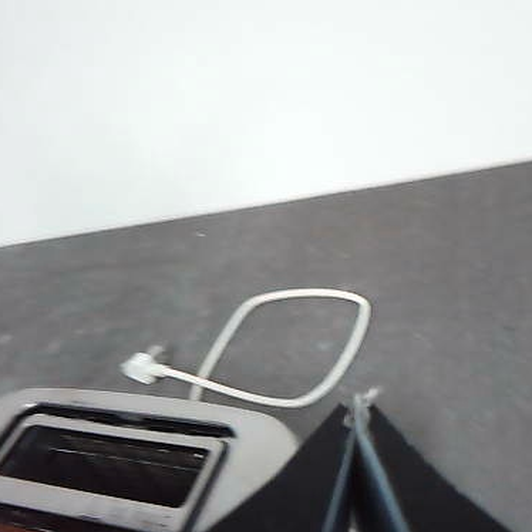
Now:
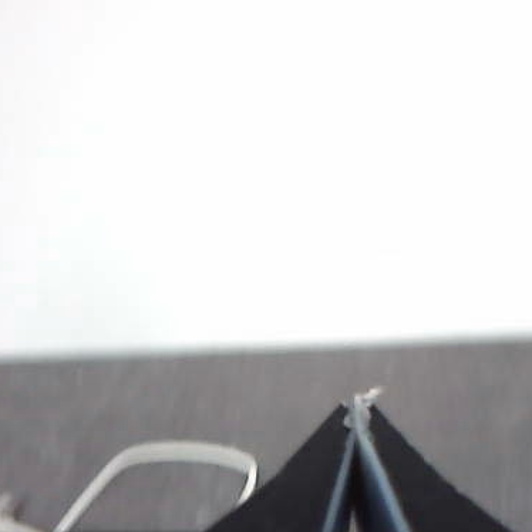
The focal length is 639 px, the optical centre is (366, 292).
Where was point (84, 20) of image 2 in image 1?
out of view
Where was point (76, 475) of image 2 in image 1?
[212, 323]
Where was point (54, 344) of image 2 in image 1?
[172, 210]
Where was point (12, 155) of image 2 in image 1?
[90, 30]
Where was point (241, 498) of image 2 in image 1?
[356, 331]
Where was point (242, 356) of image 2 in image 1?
[342, 199]
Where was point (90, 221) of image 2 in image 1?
[176, 85]
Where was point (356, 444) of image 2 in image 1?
on the gripper
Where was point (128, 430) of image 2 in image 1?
[249, 280]
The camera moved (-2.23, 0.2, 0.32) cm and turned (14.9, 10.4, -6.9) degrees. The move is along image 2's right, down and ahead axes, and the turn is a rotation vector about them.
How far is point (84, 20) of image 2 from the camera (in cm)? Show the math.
Match in image 1: out of view, so can't triangulate
Depth ≈ 62.0 cm
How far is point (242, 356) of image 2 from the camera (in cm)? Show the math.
Match in image 1: (342, 199)
Lens distortion: small
Corrected for the turn = (342, 199) rotated by (-14.9, -10.4, 6.9) degrees = (225, 357)
Disparity in x = 225 − 242 = -17 px
Pixels from centre = 225 − 366 = -141 px
Depth = (focal length × move right − pixels from centre × move ahead) ÷ disparity = (639 × (-2.23) − (-141) × 0.32) ÷ (-17) = (-1424.97 − (-45.12)) ÷ (-17) = -1379.85 ÷ (-17) = 81.2 cm
